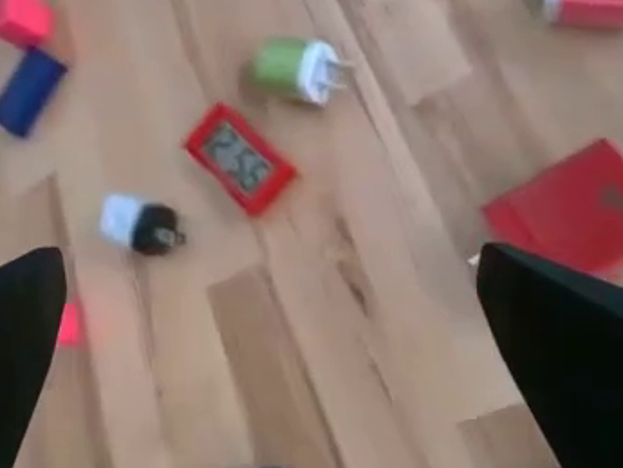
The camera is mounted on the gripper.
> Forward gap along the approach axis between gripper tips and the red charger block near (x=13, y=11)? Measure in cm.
34.1 centimeters ahead.
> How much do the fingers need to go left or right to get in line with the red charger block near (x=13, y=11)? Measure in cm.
Around 16.9 centimeters left.
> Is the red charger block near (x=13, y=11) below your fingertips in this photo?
No.
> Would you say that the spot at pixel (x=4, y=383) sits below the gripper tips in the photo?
Yes.
